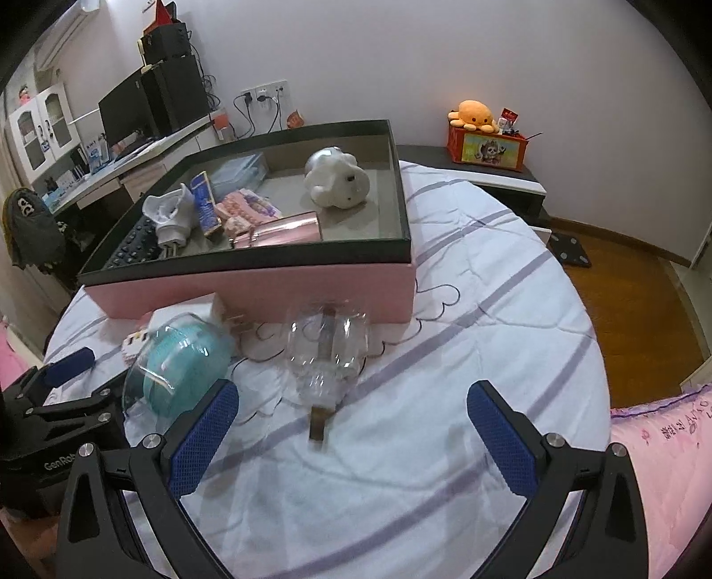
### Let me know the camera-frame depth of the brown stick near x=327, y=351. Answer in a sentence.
Its depth is about 14.5 cm.

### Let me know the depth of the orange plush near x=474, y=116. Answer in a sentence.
Its depth is about 80.0 cm.

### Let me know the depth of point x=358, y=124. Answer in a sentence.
Its depth is about 26.6 cm.

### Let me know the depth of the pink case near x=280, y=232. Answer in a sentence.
Its depth is about 15.0 cm.

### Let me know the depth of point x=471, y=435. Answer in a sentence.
Its depth is about 11.3 cm.

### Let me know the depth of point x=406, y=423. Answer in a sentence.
Its depth is about 12.2 cm.

